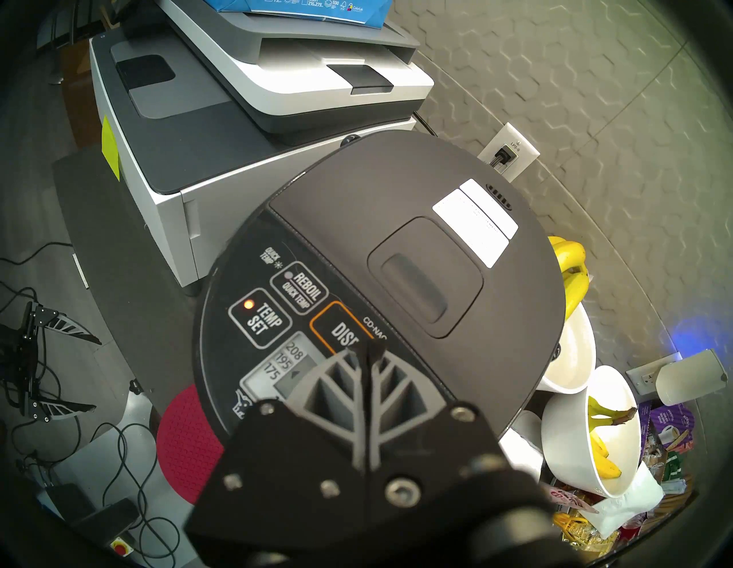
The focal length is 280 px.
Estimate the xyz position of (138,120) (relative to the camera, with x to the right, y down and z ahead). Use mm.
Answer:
(-235, -166, 245)

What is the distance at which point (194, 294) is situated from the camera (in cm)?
40.5

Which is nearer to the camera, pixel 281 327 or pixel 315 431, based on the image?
pixel 315 431

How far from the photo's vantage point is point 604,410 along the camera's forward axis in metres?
0.332

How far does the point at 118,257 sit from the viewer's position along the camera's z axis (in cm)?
38.4

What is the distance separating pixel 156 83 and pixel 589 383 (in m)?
0.710

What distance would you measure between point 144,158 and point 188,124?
0.204 ft

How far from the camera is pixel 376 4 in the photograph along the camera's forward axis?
0.284m

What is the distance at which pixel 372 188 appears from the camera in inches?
6.50

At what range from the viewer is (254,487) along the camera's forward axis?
2.01 inches

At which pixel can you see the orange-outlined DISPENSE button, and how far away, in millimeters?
[338,330], 120 millimeters

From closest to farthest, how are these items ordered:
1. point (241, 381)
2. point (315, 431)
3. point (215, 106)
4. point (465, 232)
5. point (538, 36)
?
1. point (315, 431)
2. point (241, 381)
3. point (465, 232)
4. point (215, 106)
5. point (538, 36)

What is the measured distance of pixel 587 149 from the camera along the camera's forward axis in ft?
1.178

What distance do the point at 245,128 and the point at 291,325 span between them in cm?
27.0

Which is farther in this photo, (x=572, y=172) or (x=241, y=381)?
(x=572, y=172)

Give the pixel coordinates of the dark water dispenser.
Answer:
[397,286]

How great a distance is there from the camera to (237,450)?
0.061 meters

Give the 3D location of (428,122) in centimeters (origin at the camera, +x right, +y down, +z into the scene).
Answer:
(12.6, -29.9, 51.2)

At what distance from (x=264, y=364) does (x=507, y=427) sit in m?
0.126
